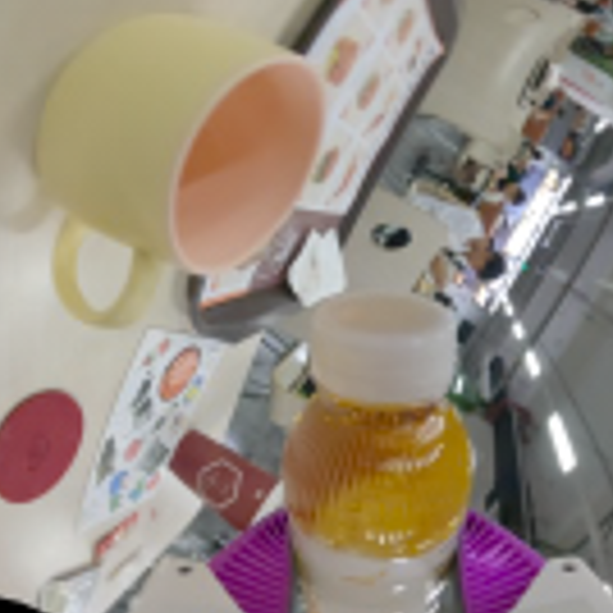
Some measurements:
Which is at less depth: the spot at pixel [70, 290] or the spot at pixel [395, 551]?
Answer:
the spot at pixel [395, 551]
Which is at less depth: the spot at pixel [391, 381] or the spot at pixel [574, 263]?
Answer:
the spot at pixel [391, 381]
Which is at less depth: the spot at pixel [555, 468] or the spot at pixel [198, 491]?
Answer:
the spot at pixel [198, 491]
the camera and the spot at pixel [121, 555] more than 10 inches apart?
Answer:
yep
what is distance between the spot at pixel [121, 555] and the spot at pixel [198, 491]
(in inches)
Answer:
about 6.2 inches
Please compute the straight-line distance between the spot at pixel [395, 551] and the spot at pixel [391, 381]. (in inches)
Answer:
about 1.8 inches
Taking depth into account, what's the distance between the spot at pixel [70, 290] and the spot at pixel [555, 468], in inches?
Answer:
about 234.9 inches
